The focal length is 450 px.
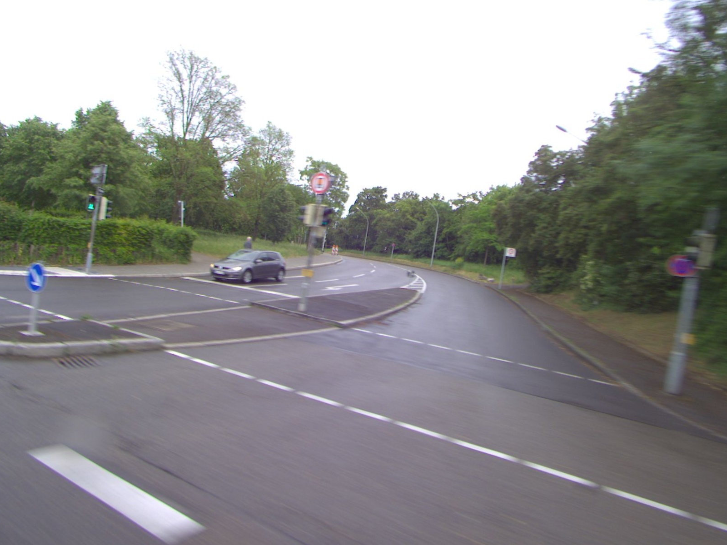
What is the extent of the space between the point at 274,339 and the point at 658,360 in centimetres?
1049

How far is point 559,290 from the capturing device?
92.7 ft

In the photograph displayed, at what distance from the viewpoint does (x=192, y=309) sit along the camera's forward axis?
462 inches

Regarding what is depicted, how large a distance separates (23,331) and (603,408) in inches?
360

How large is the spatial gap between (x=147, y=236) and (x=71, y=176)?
4649 mm

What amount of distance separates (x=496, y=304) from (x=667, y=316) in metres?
8.12

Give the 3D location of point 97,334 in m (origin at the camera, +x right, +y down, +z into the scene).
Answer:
(-4.29, 0.96, 7.06)

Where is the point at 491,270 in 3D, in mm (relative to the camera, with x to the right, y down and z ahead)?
(13632, -230, 48388)

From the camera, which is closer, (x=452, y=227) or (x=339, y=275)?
(x=339, y=275)

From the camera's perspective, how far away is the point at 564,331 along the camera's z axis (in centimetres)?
1601

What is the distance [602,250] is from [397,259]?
5106cm

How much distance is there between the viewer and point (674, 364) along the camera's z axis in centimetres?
1179

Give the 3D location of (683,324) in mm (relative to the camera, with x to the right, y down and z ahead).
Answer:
(10498, 1656, 15053)

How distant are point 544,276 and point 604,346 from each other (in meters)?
17.4

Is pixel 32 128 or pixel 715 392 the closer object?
pixel 715 392

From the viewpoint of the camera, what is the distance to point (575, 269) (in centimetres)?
2821

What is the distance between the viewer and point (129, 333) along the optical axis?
298 inches

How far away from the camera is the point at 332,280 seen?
85.1ft

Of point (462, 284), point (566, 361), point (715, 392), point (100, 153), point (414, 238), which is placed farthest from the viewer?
point (414, 238)

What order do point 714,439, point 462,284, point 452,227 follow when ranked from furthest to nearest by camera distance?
point 452,227 → point 462,284 → point 714,439

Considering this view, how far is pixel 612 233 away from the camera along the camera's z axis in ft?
70.3

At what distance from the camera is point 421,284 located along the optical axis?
3031 centimetres

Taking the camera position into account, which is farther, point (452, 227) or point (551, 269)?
point (452, 227)
